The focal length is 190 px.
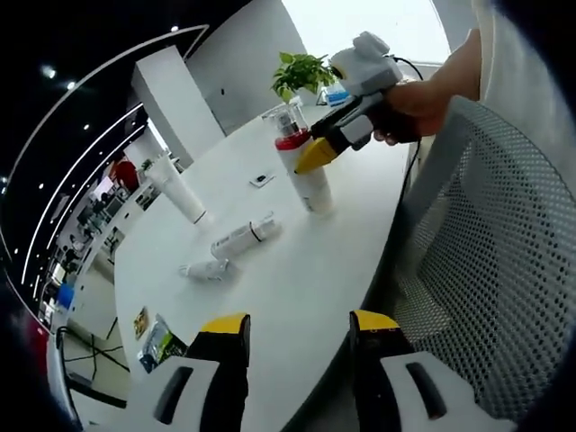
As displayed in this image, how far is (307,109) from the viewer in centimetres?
88.3

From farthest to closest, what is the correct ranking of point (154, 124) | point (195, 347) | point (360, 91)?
1. point (154, 124)
2. point (360, 91)
3. point (195, 347)

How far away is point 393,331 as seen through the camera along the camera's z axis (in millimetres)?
76

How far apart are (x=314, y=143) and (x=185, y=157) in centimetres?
288.0

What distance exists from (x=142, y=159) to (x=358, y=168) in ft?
19.832

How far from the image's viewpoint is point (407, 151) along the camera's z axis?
0.323 m

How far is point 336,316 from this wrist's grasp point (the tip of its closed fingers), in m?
0.081

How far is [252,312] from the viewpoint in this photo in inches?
8.47

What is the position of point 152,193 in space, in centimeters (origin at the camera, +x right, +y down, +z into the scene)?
(-271.1, -65.0, 277.3)

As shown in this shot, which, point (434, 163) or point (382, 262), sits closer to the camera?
point (434, 163)

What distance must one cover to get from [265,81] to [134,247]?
9.064ft

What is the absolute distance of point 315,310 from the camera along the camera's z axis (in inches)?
7.56

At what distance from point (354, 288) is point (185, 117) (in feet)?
9.674

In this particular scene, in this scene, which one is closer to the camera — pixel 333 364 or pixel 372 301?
pixel 333 364

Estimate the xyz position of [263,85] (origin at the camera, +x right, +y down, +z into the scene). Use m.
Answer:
(-0.506, -2.120, 2.237)

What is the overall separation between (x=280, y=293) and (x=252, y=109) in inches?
127.47

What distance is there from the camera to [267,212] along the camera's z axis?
34.3 centimetres

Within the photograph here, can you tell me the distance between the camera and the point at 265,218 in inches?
11.39

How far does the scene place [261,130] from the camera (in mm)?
856

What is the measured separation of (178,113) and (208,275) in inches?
110.01

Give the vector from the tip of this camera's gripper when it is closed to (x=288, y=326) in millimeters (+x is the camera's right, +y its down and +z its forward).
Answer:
(-7, 57, 64)

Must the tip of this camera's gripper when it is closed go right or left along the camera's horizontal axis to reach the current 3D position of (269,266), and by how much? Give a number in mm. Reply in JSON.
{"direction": "left", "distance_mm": 35}

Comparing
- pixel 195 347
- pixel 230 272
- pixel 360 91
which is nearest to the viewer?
pixel 195 347

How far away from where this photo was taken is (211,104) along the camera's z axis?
2.805 metres

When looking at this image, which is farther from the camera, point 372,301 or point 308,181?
point 308,181

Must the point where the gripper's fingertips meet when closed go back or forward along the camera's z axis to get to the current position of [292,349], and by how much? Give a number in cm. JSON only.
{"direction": "forward", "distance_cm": 4.4}

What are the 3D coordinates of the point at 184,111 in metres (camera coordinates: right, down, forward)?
(-1.599, -1.649, 1.964)
